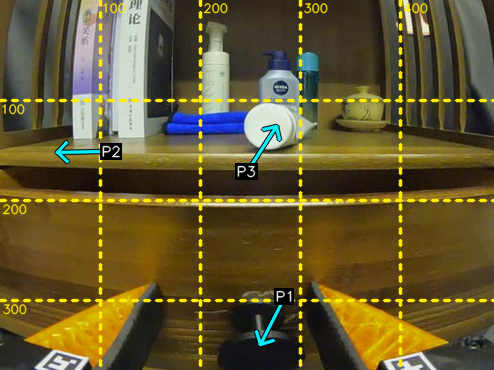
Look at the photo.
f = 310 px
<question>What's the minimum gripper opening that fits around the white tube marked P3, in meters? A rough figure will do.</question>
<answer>About 0.04 m</answer>
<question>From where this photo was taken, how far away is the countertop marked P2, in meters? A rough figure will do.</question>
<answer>About 0.23 m</answer>
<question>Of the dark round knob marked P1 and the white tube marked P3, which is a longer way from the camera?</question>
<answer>The white tube</answer>
